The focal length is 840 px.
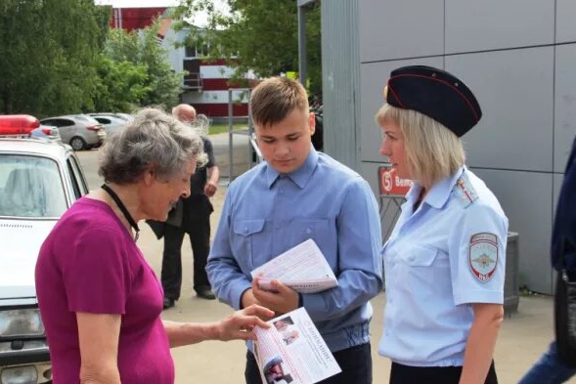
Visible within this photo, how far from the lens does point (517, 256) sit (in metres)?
7.70

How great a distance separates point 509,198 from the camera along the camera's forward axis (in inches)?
328

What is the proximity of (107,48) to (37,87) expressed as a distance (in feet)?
97.2

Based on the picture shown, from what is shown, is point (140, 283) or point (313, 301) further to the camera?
point (313, 301)

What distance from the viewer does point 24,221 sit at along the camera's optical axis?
18.7 ft

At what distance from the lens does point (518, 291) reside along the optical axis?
7895 mm

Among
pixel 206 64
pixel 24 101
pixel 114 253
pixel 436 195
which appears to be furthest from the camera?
pixel 206 64

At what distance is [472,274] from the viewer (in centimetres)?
246

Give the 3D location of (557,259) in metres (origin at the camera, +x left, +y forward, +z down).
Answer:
(-1.32, 4.10, 0.33)

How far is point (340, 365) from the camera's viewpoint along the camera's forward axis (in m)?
2.97

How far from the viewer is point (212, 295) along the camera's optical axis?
8.54 m

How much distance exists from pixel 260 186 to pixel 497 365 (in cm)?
355

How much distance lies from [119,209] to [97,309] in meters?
0.33

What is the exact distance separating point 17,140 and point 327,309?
170 inches

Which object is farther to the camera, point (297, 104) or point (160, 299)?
point (297, 104)

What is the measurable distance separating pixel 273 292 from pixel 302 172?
47 cm

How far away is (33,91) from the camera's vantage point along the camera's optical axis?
36.3 metres

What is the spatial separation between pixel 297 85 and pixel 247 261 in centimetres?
68

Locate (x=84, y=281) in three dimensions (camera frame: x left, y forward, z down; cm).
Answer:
(53, 215, 23)

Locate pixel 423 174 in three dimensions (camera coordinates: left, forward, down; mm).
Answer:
(-426, 2631, -55)

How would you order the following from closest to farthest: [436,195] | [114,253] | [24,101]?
[114,253] < [436,195] < [24,101]

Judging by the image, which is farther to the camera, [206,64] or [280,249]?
[206,64]

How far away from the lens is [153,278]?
243cm
